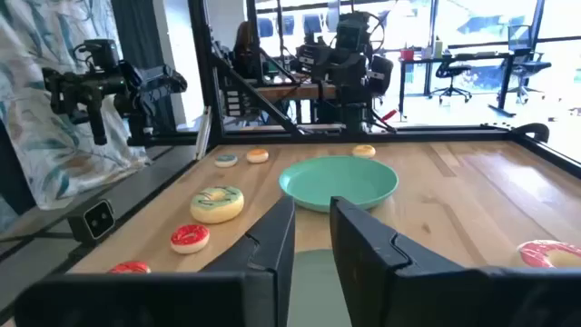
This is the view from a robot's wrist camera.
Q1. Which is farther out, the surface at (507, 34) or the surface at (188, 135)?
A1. surface at (507, 34)

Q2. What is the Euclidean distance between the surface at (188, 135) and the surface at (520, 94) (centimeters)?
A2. 476.2

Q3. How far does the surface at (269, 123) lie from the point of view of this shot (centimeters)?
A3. 89.3

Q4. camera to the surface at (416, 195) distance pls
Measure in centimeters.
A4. 47.6

